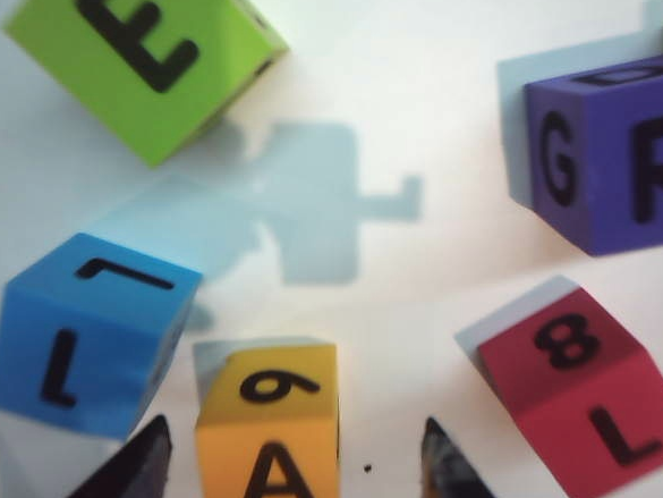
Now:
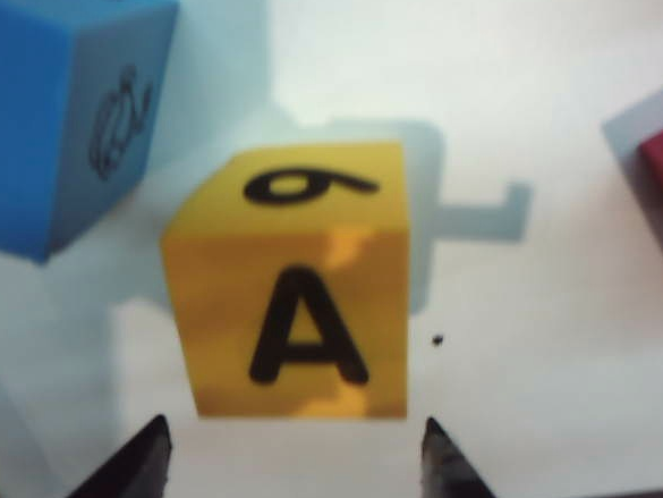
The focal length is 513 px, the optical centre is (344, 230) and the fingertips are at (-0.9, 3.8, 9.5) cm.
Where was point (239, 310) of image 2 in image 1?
[237, 468]
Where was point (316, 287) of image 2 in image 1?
[283, 453]
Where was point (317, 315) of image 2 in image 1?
[284, 468]
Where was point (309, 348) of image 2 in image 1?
[279, 487]
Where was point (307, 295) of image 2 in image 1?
[278, 456]
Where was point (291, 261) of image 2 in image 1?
[269, 438]
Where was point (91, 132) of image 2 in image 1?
[154, 369]
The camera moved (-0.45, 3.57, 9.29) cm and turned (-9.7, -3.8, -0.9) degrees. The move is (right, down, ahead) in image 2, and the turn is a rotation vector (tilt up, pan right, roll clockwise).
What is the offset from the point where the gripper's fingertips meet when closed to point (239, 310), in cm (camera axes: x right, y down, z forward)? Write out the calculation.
In image 1: (237, 468)
Lens distortion: small
Without the rotation = (237, 468) rotated by (9.7, 3.8, 0.9) degrees = (275, 366)
Disparity in y = 366 - 310 = 56 px
Pixels from centre = 366 - 230 = 136 px
Depth = (focal length * move down - pixels from centre * move ahead) / disparity = (513 * 3.57 - 136 * 9.29) / 56 = (1831.41 - 1263.44) / 56 = 567.97 / 56 = 10.1 cm
Right of the camera = (x - centre x) * depth / focal length = (239 - 344) * 10.1 / 513 = -2.1 cm
Down from the camera = (y - centre y) * depth / focal length = (310 - 230) * 10.1 / 513 = 1.6 cm
Offset = (right, down, depth) - fingertips = (-2.1, 1.6, 10.1) - (-0.9, 3.8, 9.5) = (-1.2, -2.2, 0.6) cm
Between the fingers? no
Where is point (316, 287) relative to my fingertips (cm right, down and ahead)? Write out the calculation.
In image 1: (283, 453)
Lens distortion: small
Without the rotation = (283, 453) rotated by (9.7, 3.8, 0.9) degrees = (317, 354)
Disparity in y = 354 - 287 = 67 px
Pixels from centre = 354 - 230 = 124 px
Depth = (focal length * move down - pixels from centre * move ahead) / disparity = (513 * 3.57 - 124 * 9.29) / 67 = (1831.41 - 1151.96) / 67 = 679.45 / 67 = 10.1 cm
Right of the camera = (x - centre x) * depth / focal length = (316 - 344) * 10.1 / 513 = -0.6 cm
Down from the camera = (y - centre y) * depth / focal length = (287 - 230) * 10.1 / 513 = 1.1 cm
Offset = (right, down, depth) - fingertips = (-0.6, 1.1, 10.1) - (-0.9, 3.8, 9.5) = (0.3, -2.7, 0.6) cm
Between the fingers? no
